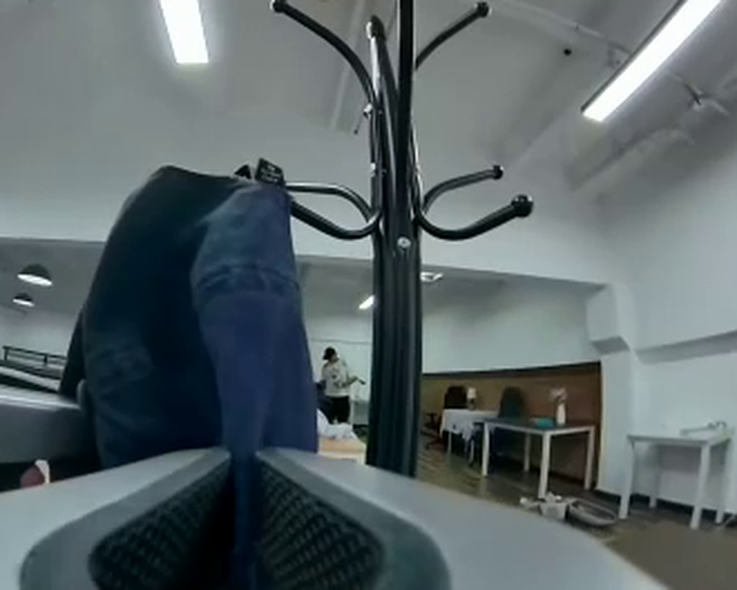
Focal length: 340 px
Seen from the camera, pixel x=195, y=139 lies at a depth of 2.64 m.
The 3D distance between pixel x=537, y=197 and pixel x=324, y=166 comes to 2.16 m.
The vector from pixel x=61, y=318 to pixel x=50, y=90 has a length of 3.10 m.
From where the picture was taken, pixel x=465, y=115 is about 2.96 m away.
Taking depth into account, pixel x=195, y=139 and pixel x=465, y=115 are 2.47 m apart.
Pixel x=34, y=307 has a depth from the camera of 3.18 m.
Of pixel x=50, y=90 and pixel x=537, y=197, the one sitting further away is pixel x=537, y=197.
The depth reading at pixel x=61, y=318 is 3.31 m.
